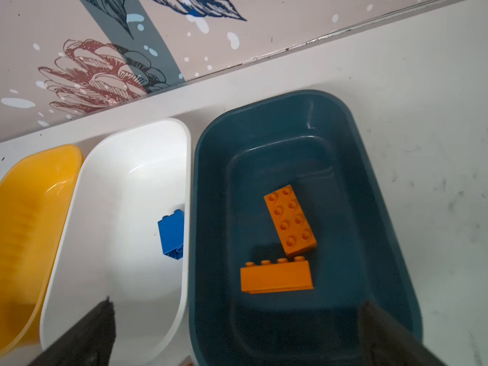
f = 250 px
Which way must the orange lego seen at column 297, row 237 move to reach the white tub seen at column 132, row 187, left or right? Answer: left
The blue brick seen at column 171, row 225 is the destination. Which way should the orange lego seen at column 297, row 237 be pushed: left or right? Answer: left
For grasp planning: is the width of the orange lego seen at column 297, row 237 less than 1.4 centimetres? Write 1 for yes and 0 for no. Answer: 0
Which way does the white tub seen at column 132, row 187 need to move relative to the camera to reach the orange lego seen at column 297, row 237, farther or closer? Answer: closer
